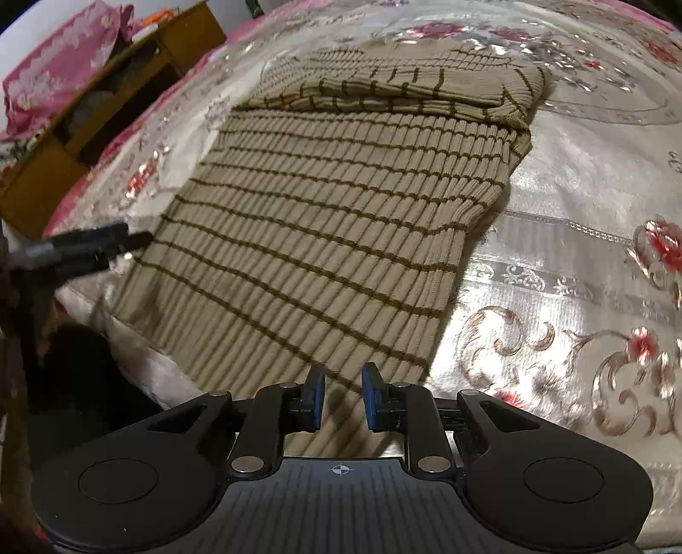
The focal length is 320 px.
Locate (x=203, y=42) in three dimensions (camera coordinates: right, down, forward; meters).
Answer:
(-0.668, -1.210, 1.059)

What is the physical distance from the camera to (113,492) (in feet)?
0.128

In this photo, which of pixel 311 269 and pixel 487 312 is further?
pixel 311 269

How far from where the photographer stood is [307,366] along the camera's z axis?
192 mm

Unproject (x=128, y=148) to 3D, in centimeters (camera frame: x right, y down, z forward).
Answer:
(-49.9, -34.2, 56.2)

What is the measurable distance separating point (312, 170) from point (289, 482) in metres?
0.267

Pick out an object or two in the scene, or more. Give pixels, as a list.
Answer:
- thick band (405, 92)

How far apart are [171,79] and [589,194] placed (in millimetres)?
1573

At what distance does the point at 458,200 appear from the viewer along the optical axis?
0.634 feet

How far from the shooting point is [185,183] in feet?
1.073

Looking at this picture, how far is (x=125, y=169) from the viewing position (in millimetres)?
500

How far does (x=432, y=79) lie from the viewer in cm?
24.7

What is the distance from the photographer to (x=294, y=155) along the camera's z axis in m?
0.295

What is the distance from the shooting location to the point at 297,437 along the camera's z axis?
17.5 cm

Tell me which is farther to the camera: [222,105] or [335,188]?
[222,105]

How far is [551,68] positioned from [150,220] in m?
0.564

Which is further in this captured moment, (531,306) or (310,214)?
(310,214)

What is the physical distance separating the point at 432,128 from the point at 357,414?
0.237m
